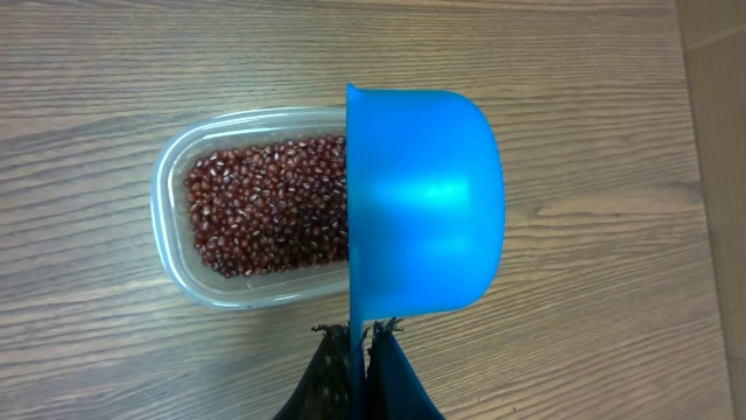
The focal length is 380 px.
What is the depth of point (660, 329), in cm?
42.6
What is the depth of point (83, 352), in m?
0.26
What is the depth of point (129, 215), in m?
0.27
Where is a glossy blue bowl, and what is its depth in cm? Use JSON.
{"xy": [426, 193], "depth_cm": 8.8}
